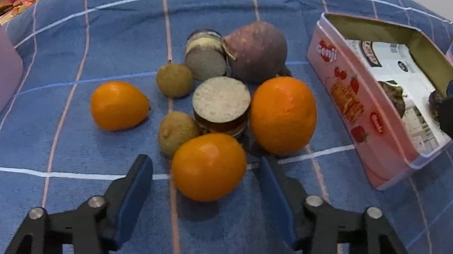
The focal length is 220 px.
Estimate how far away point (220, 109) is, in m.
0.122
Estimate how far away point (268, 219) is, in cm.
10.5
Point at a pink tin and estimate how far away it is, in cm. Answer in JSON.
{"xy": [345, 43], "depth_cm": 13.4}
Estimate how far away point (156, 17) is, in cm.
20.2
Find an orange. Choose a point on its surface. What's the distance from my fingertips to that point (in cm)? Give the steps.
Where the fingertips would meet: pixel (204, 159), depth ~ 13.1 cm
Orange: pixel (283, 106), depth ~ 11.1 cm
Forward = object depth - fingertip depth = 11.1 - 13.1 = -2.0 cm
Right of the fingertips ~ 4.2 cm
Down from the fingertips ~ -3.3 cm
Total distance = sqrt(forward**2 + right**2 + down**2) = sqrt((-2.0)**2 + 4.2**2 + (-3.3)**2) = 5.7 cm
